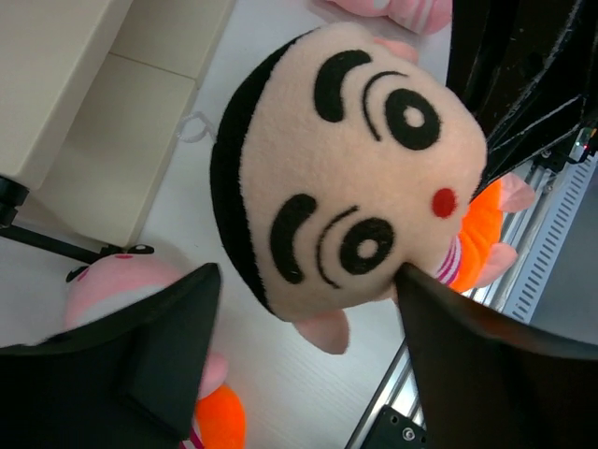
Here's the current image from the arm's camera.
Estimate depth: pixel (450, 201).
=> 12.5 cm
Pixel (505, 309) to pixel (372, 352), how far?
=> 19.0 cm
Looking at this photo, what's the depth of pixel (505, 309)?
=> 47.5 cm
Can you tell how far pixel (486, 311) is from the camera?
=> 9.2 cm
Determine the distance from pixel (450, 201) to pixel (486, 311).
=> 4.5 cm
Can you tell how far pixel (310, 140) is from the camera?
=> 11.3 cm
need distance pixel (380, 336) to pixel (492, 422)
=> 39.0 cm
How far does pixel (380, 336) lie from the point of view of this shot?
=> 44.4 cm
